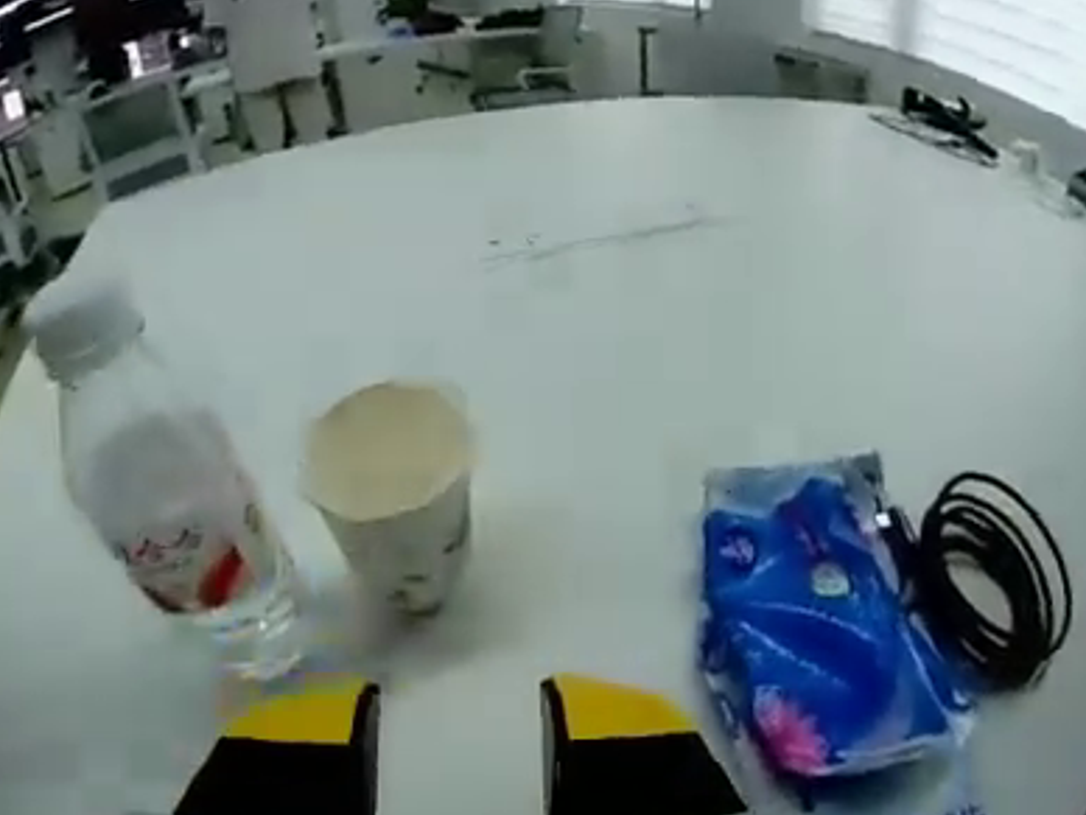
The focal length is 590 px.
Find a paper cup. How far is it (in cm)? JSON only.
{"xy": [387, 466], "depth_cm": 20.9}
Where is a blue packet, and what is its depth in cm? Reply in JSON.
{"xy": [821, 665], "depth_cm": 18.2}
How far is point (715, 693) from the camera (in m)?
0.201
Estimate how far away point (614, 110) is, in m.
0.952
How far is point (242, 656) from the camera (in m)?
0.217
